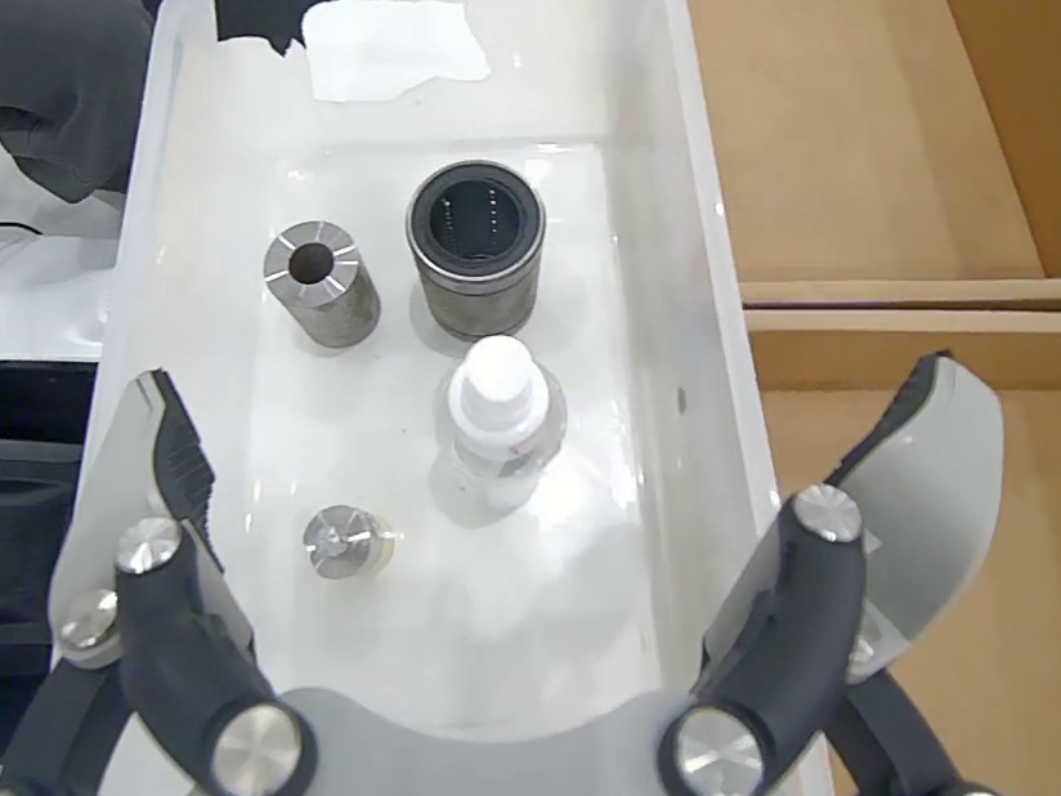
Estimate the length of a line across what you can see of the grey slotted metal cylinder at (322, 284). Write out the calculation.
Physical size ≈ 3.6 cm
Opposite edges: (290, 313), (360, 252)
Apparent size = √((360 - 290)² + (313 - 252)²) = 93 px
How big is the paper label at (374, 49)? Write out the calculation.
Physical size ≈ 7.3 cm
Opposite edges: (306, 58), (475, 37)
Apparent size = √((475 - 306)² + (58 - 37)²) = 170 px
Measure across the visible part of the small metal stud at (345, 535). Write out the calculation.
Physical size ≈ 2.7 cm
Opposite edges: (331, 506), (364, 572)
Apparent size = √((364 - 331)² + (572 - 506)²) = 74 px
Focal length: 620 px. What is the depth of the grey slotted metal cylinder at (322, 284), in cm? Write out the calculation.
Distance from the camera = focal length × physical size / apparent size = 620 × 3.6 / 93 = 24.0 cm
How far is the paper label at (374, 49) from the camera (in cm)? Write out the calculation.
Distance from the camera = focal length × physical size / apparent size = 620 × 7.3 / 170 = 26.6 cm
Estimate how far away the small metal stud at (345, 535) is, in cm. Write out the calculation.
Distance from the camera = focal length × physical size / apparent size = 620 × 2.7 / 74 = 22.6 cm
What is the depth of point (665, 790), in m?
0.06
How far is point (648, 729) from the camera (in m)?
0.06
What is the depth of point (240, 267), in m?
0.29
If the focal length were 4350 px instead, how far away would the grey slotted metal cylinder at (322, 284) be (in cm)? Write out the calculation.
Distance from the camera = focal length × physical size / apparent size = 4350 × 3.6 / 93 = 168.4 cm
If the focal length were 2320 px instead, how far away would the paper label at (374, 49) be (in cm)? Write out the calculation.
Distance from the camera = focal length × physical size / apparent size = 2320 × 7.3 / 170 = 99.6 cm
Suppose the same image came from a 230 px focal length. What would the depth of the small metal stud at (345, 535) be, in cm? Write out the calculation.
Distance from the camera = focal length × physical size / apparent size = 230 × 2.7 / 74 = 8.4 cm
